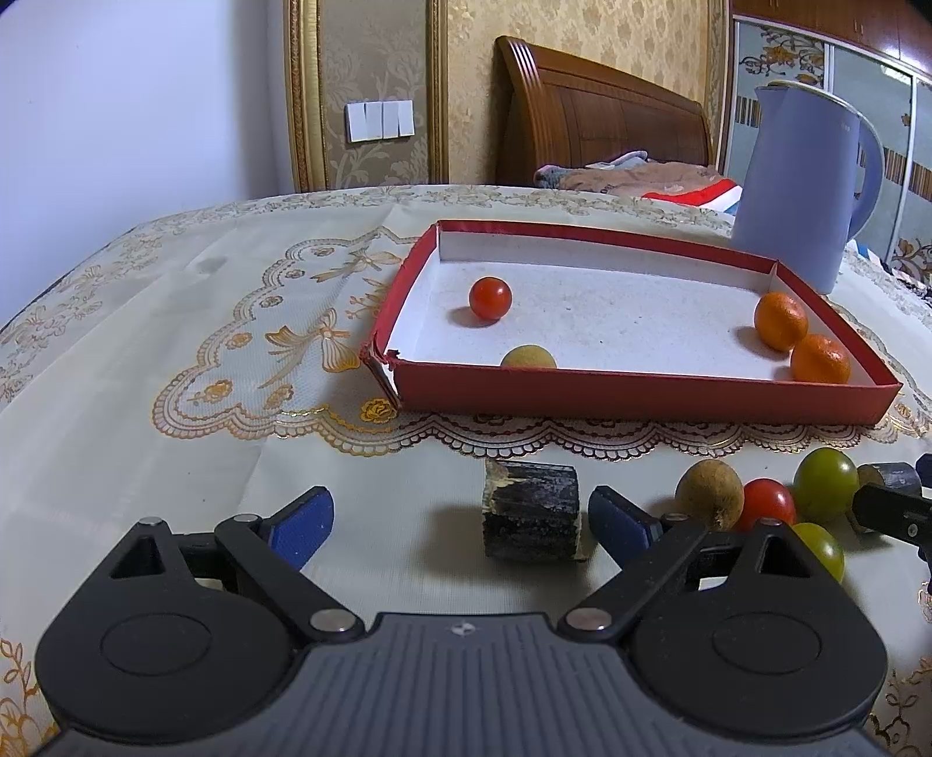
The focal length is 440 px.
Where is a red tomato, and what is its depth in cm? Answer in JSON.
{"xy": [490, 295], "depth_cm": 25.6}
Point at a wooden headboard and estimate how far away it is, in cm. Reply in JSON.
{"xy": [574, 111], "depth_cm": 115.4}
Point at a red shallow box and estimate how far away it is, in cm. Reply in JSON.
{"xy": [645, 324], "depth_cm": 27.0}
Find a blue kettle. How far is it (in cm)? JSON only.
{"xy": [797, 213], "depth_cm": 33.4}
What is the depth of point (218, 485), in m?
0.16
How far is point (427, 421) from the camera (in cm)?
19.6
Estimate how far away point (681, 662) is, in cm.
4.6
